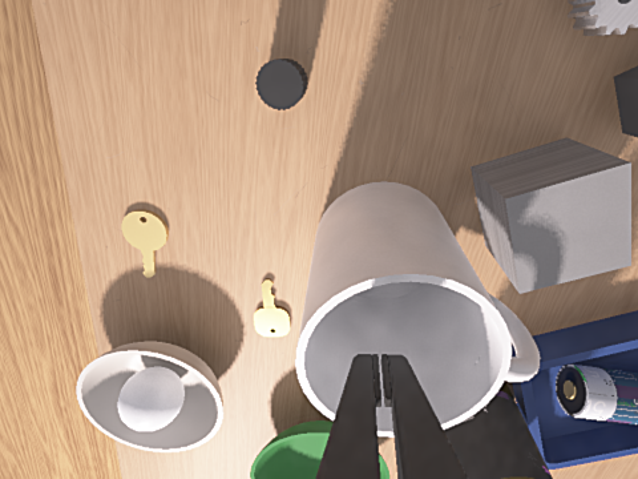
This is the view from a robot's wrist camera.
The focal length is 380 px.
| 3D dist the ball at <150, 398> to the cap at <281, 83> | 20.4 cm. |
| the ball at <150, 398> depth (from camera) | 24.6 cm. |
| the block at <556, 213> distance to camera | 16.0 cm. |
| depth order the mug at <404, 314> vs the cap at <281, 83> - farther | The mug. |
